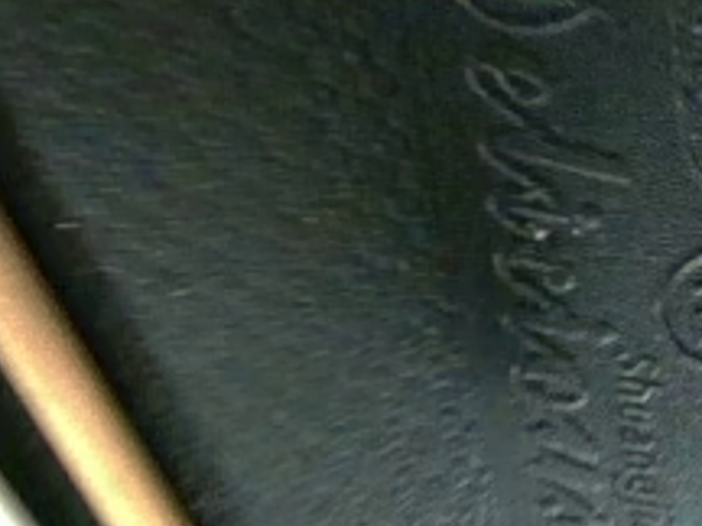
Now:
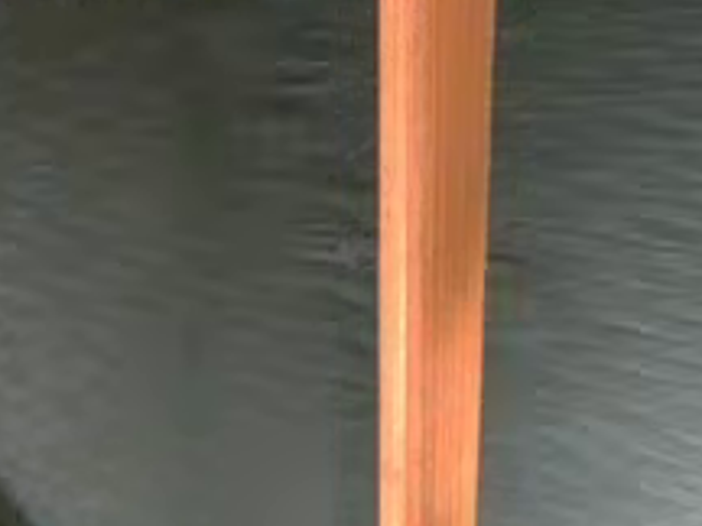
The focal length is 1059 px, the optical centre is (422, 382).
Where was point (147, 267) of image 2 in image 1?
[320, 231]
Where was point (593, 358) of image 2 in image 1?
out of view
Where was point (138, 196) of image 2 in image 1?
[320, 144]
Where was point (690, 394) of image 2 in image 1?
out of view
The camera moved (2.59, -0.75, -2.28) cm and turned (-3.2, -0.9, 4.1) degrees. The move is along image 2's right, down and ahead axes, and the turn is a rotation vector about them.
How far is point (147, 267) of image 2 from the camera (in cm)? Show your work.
Same point in image 1: (320, 231)
Lens distortion: small
Without the rotation = (320, 231) rotated by (3.2, 0.9, -4.1) degrees = (323, 178)
Parallax in x = 323 − 147 = 176 px
Pixels from centre = 323 − 422 = -99 px
Depth = (focal length × move right − pixels from centre × move ahead) / parallax = (1059 × 2.59 − (-99) × (-2.28)) / 176 = (2742.81 − 225.72) / 176 = 2517.09 / 176 = 14.3 cm
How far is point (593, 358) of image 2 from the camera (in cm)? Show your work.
Same point in image 1: out of view, so can't triangulate
Estimated depth ≈ 14.3 cm
